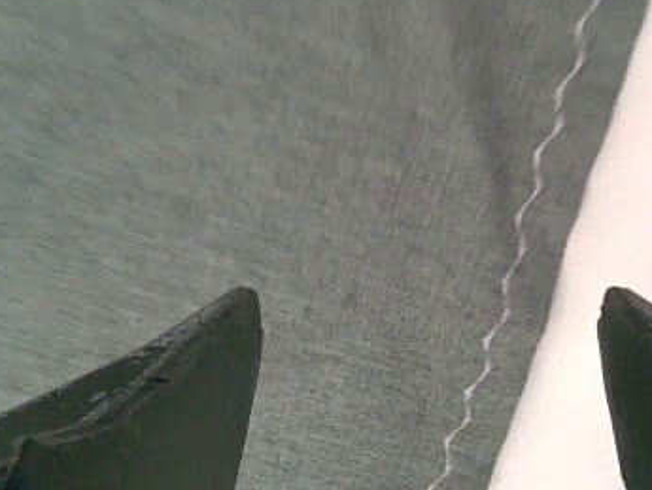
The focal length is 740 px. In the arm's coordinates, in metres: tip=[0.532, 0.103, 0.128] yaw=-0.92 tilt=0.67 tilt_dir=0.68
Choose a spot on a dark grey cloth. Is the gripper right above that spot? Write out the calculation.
Dark grey cloth: pixel (186, 33)
Spot straight below the gripper: (435, 194)
Offset right in the image ≈ -0.085 m
Offset up in the image ≈ 0.056 m
Image right, in the arm's axes = (cos(yaw), sin(yaw)) = (cos(-0.92), sin(-0.92)) = (0.606, -0.796)
Image up, in the arm's axes = (-sin(yaw), cos(yaw)) = (0.796, 0.606)
Move = offset right · image right + offset up · image up = -0.085 · (0.606, -0.796) + 0.056 · (0.796, 0.606) = (-0.007, 0.102) m
Goal = tip + move = (0.532, 0.103) + (-0.007, 0.102) = (0.525, 0.205) m
Distance to move = √((-0.007)² + 0.102²) = 0.102 m
Lined up (within 0.02 m)? 0.102 ≥ 0.02, so no
